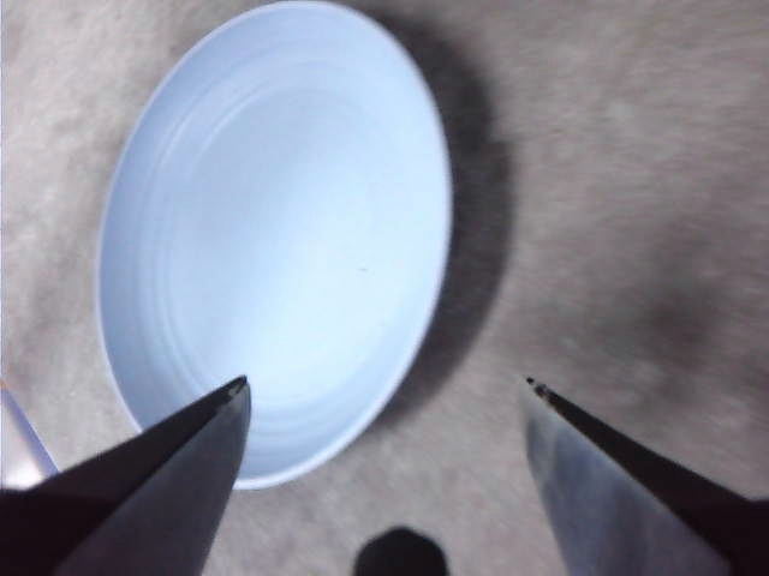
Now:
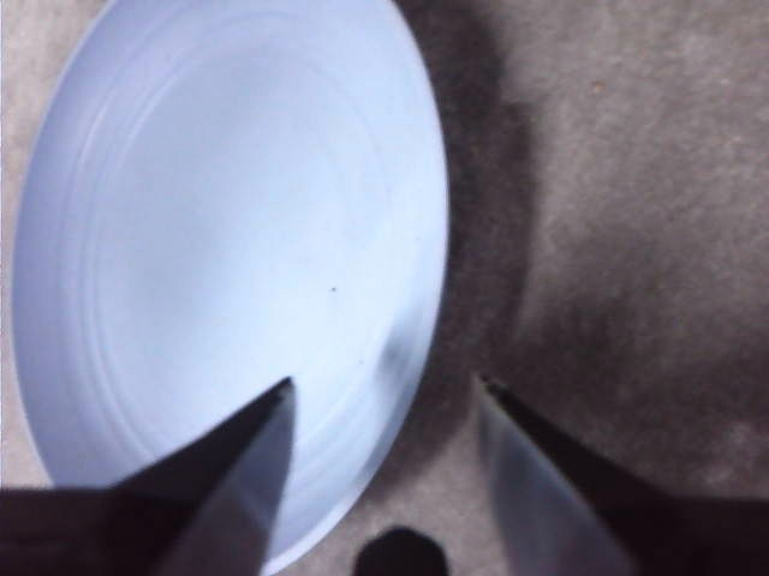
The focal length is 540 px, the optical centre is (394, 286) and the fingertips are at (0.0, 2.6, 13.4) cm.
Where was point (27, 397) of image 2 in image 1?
[110, 348]
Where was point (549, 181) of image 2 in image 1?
[522, 196]
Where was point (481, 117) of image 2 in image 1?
[475, 149]
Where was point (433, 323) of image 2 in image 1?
[436, 295]
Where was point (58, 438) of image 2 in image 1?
[133, 381]
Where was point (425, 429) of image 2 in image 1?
[428, 372]
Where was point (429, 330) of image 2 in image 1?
[433, 300]
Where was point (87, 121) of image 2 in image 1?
[168, 134]
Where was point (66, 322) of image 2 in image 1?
[142, 290]
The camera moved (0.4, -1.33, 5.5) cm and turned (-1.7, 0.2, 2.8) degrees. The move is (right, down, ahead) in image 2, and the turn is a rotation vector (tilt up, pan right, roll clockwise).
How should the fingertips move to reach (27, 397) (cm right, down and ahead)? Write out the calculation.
Same point in image 1: (110, 348)
Lens distortion: small
With the camera's turn undone = (110, 348) rotated by (1.7, -0.2, -2.8) degrees = (112, 346)
Shift in x = 112 − 27 = 85 px
Pixels from centre = 112 − 394 = -282 px
Depth = (focal length × move right − pixels from centre × move ahead) / shift = (540 × 0.4 − (-282) × 5.5) / 85 = (216 − (-1551)) / 85 = 1767 / 85 = 20.8 cm
Right of the camera = (x − centre x) × depth / focal length = (27 − 394) × 20.8 / 540 = -14.1 cm
Down from the camera = (y − centre y) × depth / focal length = (397 − 286) × 20.8 / 540 = 4.3 cm
Offset = (right, down, depth) − fingertips = (-14.1, 4.3, 20.8) − (0.0, 2.6, 13.4) = (-14.1, 1.7, 7.4) cm
If I closed now, would that point be between the fingertips? no
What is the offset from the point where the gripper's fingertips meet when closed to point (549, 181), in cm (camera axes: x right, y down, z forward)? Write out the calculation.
Same point in image 1: (522, 196)
Lens distortion: small
With the camera's turn undone = (522, 196) rotated by (1.7, -0.2, -2.8) degrees = (516, 173)
Shift in x = 516 − 549 = -33 px
Pixels from centre = 516 − 394 = 122 px
Depth = (focal length × move right − pixels from centre × move ahead) / shift = (540 × 0.4 − 122 × 5.5) / (-33) = (216 − 671) / (-33) = -455 / (-33) = 13.8 cm
Right of the camera = (x − centre x) × depth / focal length = (549 − 394) × 13.8 / 540 = 4.0 cm
Down from the camera = (y − centre y) × depth / focal length = (181 − 286) × 13.8 / 540 = -2.7 cm
Offset = (right, down, depth) − fingertips = (4.0, -2.7, 13.8) − (0.0, 2.6, 13.4) = (4.0, -5.3, 0.4) cm
If I closed now, would that point be between the fingertips? no
